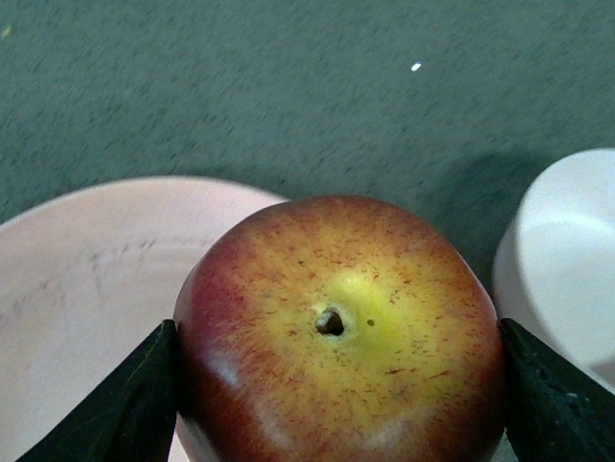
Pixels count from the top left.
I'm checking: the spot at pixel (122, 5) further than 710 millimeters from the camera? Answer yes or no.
no
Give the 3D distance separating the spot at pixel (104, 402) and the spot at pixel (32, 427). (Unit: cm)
14.2
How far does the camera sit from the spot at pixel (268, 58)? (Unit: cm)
28.7
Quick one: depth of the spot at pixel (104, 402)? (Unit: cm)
7.2
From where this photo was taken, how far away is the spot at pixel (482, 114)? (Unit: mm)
289
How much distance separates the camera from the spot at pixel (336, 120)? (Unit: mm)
273
